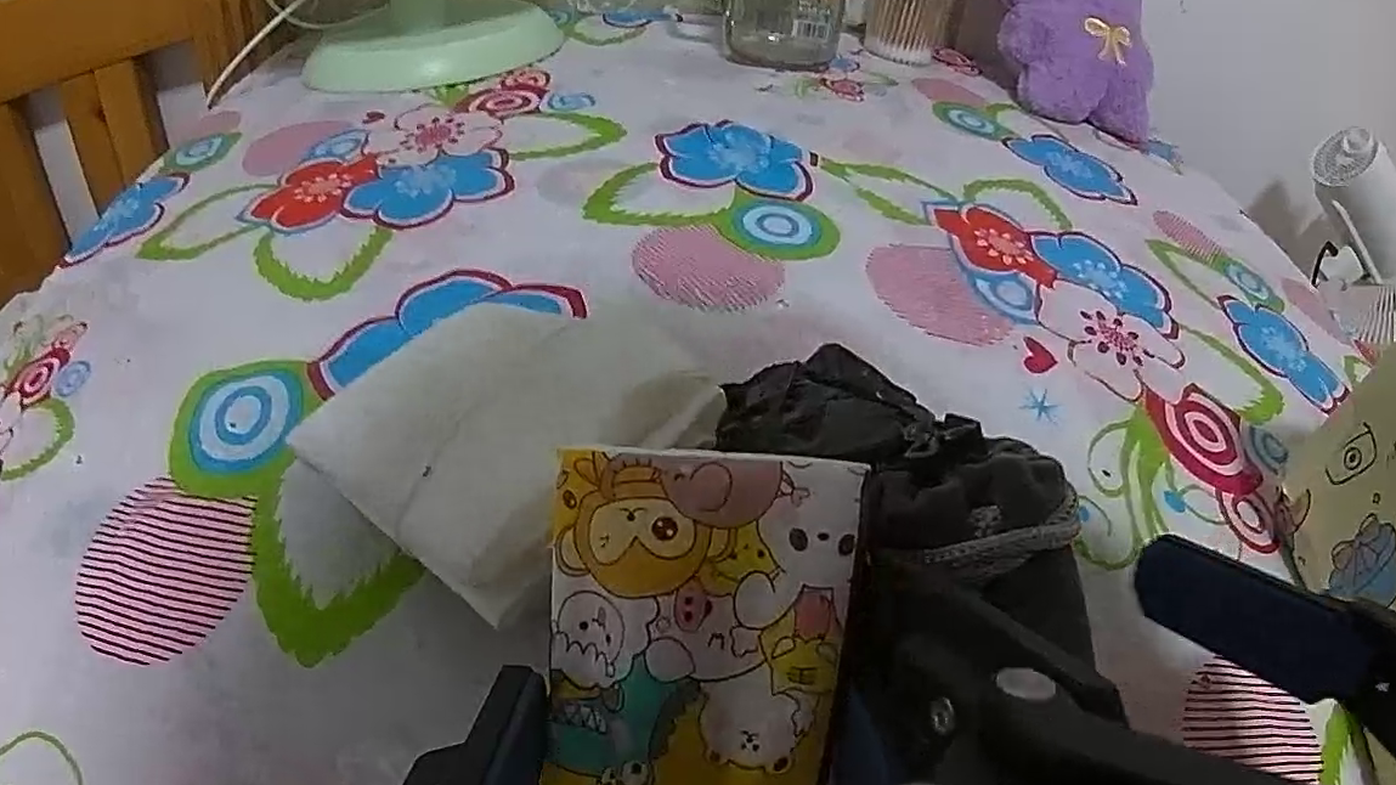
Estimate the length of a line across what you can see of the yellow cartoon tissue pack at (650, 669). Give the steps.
True span ≈ 4.3 cm
Edge pixels: (550, 662), (836, 682)
Span in the image = sqrt((836 - 550)^2 + (682 - 662)^2) = 287 px
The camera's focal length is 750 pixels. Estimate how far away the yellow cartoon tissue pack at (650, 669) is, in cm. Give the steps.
Distance from the camera = focal length * true span / span in the image = 750 * 4.3 / 287 = 11.2 cm
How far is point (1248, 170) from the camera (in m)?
0.616
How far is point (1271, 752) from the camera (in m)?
0.149
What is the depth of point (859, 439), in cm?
14.6
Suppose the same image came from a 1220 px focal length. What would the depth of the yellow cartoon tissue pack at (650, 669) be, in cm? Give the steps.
Distance from the camera = focal length * true span / span in the image = 1220 * 4.3 / 287 = 18.3 cm
